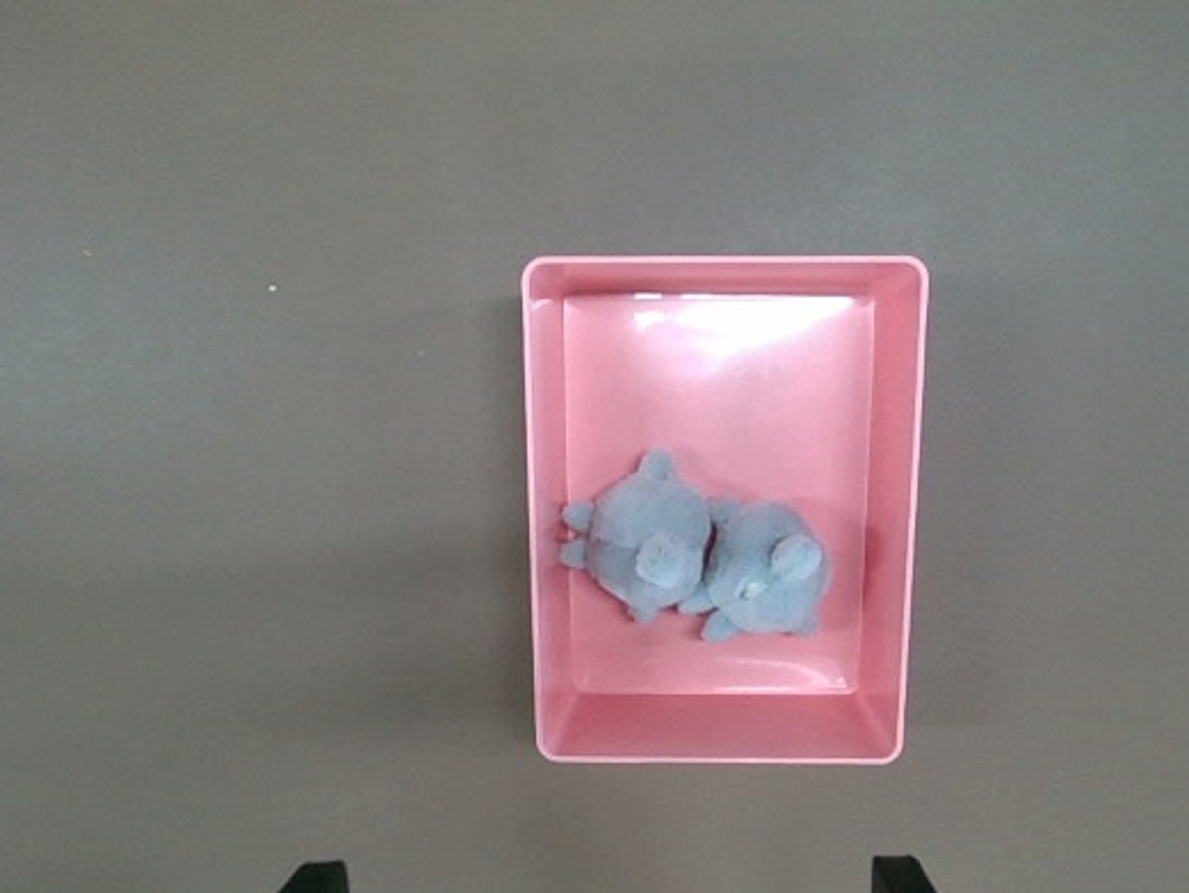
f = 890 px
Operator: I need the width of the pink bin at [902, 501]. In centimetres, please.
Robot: 24.8 centimetres
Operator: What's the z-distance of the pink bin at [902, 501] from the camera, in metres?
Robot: 0.568 metres
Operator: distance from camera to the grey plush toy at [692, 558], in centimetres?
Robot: 58.7 centimetres
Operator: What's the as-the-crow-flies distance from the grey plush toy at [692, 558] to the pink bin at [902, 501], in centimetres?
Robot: 14.1 centimetres
